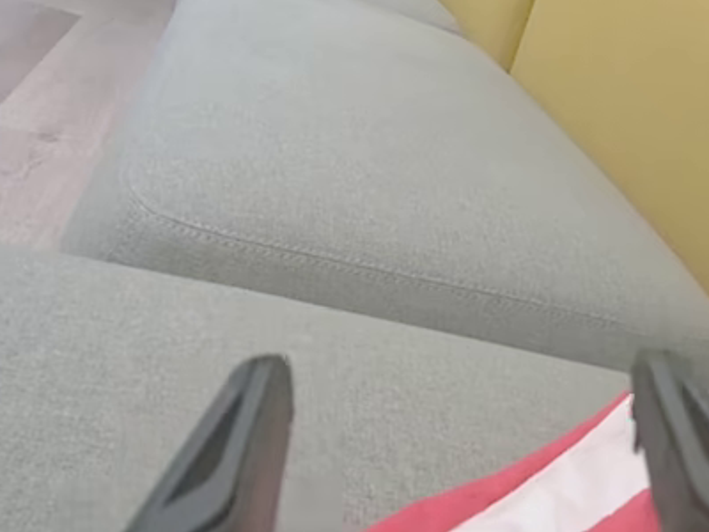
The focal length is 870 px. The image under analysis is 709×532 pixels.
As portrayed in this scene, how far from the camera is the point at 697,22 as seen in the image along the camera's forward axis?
1.012m

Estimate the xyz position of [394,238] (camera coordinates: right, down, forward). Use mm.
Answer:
(31, -21, 660)

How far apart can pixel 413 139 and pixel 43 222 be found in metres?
0.657

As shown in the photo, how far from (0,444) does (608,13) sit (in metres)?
1.176

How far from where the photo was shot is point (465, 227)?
0.696 meters

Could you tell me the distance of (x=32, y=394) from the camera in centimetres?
33.7

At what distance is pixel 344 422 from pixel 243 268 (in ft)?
0.881

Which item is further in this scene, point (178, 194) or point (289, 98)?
point (289, 98)

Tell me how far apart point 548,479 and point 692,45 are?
837 millimetres

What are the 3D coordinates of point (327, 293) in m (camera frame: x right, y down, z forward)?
(-0.019, 0.020, 0.630)

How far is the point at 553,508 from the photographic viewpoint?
30.8 centimetres

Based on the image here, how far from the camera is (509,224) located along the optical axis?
72.1 centimetres

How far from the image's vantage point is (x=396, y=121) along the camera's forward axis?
87.2 cm

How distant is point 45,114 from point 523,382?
4.531 feet

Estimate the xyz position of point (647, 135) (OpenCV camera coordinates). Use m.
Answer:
(0.368, -0.164, 1.062)

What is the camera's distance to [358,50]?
1.122m

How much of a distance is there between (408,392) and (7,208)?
1015 mm

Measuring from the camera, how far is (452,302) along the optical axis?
64.7cm

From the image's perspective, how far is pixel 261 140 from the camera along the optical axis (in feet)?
2.382
